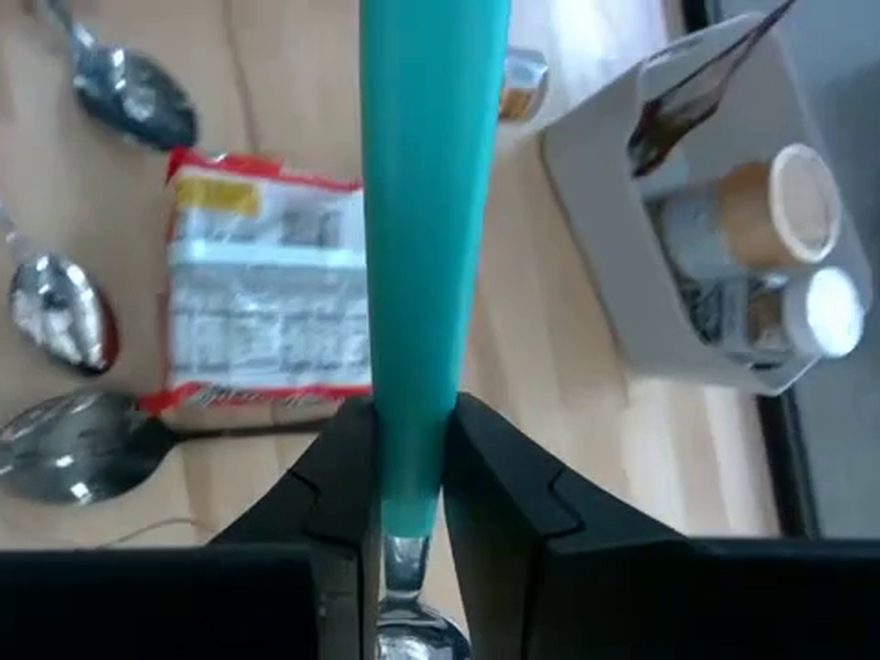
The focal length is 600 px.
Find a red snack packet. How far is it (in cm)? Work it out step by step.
Pixel: (268, 275)
Endpoints: (267, 392), (271, 161)
Span in pixels = sqrt((271 - 267)^2 + (392 - 161)^2) = 231 px
Real span: about 10.1 cm
Depth = focal length * real span / span in pixels = 600 * 10.1 / 231 = 26.2 cm
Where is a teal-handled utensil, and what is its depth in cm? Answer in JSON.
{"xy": [433, 219], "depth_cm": 6.8}
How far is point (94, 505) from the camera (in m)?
0.25
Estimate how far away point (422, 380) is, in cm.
8.7
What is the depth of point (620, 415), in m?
0.38
